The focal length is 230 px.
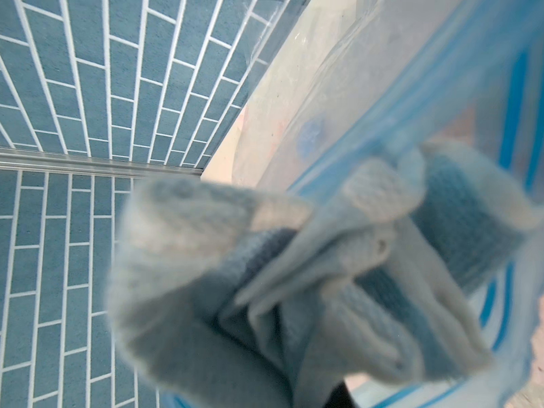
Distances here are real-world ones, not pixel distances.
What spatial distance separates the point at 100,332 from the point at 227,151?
1.541 ft

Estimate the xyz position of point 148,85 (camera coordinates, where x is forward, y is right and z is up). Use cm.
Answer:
(44.9, -22.0, 20.0)

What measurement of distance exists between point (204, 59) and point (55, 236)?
498 millimetres

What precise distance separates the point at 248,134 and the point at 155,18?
0.198 meters

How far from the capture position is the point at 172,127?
56.2 cm

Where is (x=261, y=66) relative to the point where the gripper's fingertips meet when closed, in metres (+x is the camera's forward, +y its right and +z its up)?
(0.334, -0.027, 0.285)

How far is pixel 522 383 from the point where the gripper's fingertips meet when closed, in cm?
15.8

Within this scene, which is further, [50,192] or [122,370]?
[50,192]

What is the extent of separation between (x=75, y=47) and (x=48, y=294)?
459mm

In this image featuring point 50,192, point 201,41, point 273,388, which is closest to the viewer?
point 273,388

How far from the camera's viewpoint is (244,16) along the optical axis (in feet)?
1.165

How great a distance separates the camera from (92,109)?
486mm

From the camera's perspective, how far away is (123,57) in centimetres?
39.5

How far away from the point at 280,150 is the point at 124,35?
27.0 cm

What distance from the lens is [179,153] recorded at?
0.668 m

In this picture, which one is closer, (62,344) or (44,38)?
(44,38)

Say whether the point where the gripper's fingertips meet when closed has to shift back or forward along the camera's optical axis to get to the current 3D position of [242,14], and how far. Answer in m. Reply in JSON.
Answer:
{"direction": "forward", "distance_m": 0.259}

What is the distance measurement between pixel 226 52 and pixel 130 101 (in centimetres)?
21.5

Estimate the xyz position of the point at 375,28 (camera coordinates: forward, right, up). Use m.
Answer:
(0.223, 0.104, 0.163)

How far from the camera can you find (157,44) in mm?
382

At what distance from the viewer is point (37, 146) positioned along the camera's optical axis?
1.843 ft

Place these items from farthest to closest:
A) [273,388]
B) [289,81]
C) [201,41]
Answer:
[201,41], [289,81], [273,388]

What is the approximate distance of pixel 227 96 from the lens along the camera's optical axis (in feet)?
1.626

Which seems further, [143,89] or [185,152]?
[185,152]

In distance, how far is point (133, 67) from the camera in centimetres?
41.3

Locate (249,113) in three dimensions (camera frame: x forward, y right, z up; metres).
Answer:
(0.453, -0.040, 0.161)

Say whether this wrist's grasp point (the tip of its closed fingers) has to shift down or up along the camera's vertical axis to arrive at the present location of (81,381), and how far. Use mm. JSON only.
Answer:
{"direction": "down", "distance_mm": 289}
